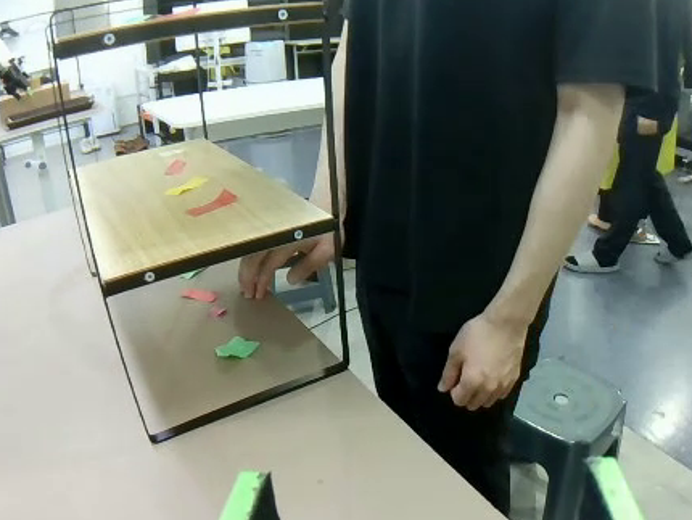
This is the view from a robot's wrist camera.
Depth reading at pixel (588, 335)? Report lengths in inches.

Depth: 83.0 inches.

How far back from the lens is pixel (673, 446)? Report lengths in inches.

About 58.7 inches.

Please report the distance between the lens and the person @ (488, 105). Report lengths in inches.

Looks like 22.2 inches.

